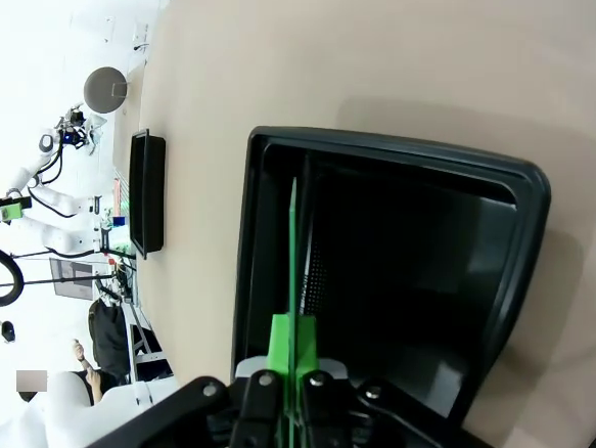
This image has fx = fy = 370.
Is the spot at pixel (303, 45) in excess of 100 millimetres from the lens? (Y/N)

Y.

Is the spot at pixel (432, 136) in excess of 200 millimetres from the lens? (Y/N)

N.

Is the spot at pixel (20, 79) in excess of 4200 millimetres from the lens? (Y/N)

N.

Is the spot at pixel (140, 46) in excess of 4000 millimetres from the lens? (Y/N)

N.

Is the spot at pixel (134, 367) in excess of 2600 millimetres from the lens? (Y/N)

N.

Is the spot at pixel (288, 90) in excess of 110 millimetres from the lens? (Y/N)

Y.

